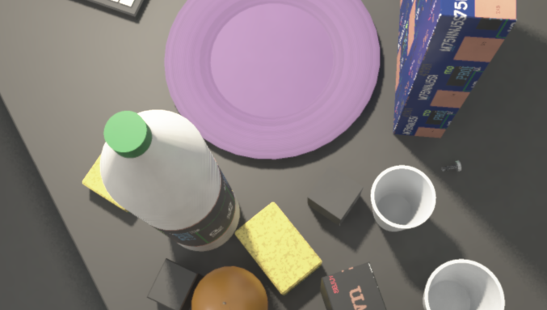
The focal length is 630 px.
I'd like the distance from the camera to the surface at <284, 72>. In cm, please. Leave out the unit.
Answer: 76.9
Judging from the image, how far is the cup seen at <401, 198> from the plate seen at <271, 59> in cm? Leave out the unit.
Answer: 23.1
Order the surface at <130, 106> and the box seen at <448, 37> by distance to the camera: which is closest?
Answer: box seen at <448, 37>
From the box seen at <448, 37>, how far is the surface at <284, 72> in cm? Leave out the unit.
Answer: 29.9
how far between the surface at <130, 106> and the surface at <140, 132>
In cm, please. Leave out the unit.
Answer: 35.5
